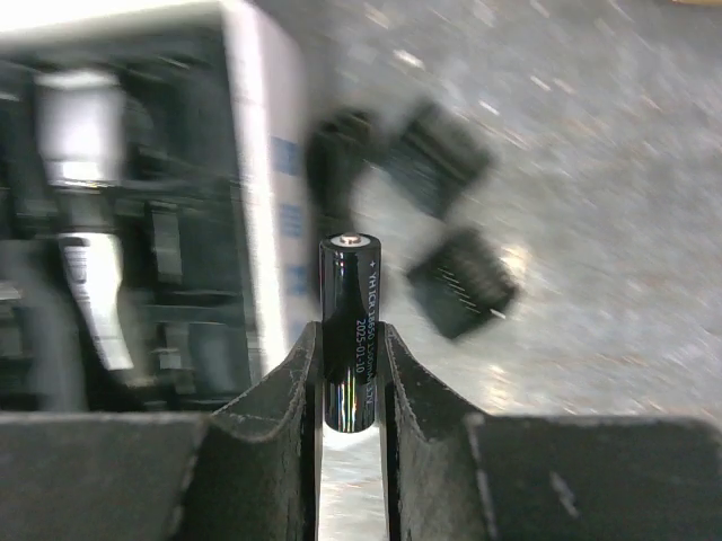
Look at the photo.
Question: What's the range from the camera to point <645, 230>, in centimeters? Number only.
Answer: 21.3

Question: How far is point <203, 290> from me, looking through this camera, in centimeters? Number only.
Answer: 21.6

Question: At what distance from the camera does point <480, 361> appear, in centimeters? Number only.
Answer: 24.2

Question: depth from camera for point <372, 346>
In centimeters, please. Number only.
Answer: 13.7

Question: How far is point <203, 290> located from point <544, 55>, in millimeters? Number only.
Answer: 198

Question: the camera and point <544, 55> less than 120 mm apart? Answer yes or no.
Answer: No.

